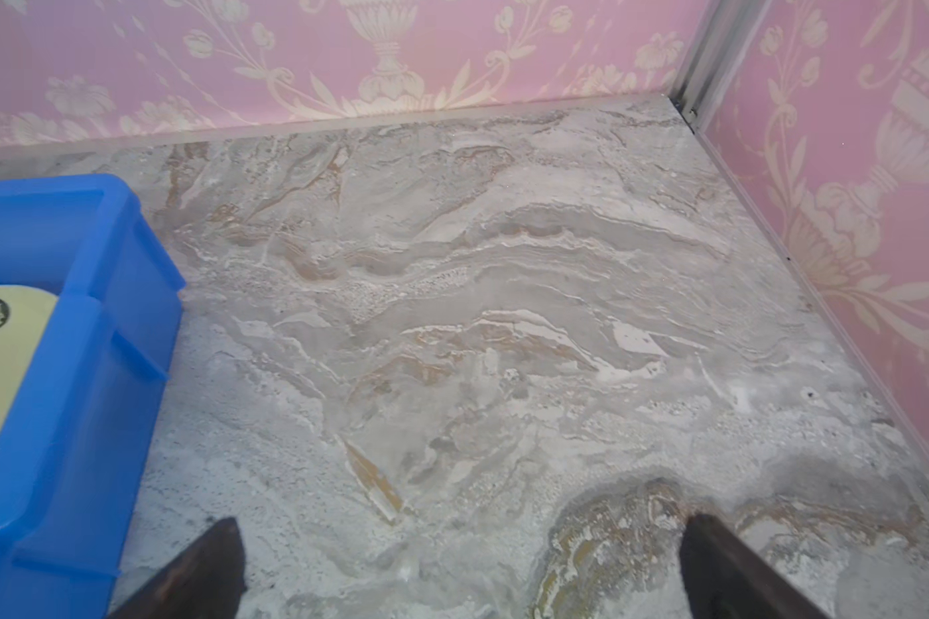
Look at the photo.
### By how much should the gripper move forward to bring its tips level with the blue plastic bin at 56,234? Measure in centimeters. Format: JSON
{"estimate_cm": 17.2}

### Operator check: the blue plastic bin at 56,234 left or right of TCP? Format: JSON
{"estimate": "left"}

